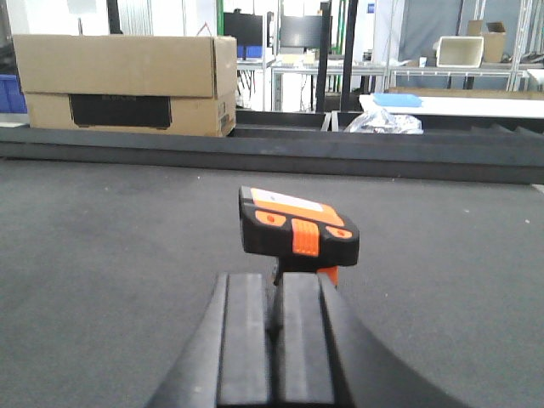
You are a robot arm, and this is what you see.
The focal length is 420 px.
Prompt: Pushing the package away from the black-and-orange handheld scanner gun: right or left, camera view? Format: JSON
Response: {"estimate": "left"}

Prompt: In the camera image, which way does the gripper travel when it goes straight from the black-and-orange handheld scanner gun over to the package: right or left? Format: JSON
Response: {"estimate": "left"}

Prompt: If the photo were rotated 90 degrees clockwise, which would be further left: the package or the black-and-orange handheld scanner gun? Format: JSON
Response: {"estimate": "the black-and-orange handheld scanner gun"}

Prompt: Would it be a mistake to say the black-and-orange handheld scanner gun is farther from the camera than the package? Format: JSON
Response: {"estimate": "yes"}

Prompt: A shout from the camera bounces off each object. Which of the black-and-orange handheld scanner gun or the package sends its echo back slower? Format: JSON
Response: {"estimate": "the package"}

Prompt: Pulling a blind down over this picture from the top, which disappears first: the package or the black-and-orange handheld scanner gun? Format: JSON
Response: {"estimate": "the package"}

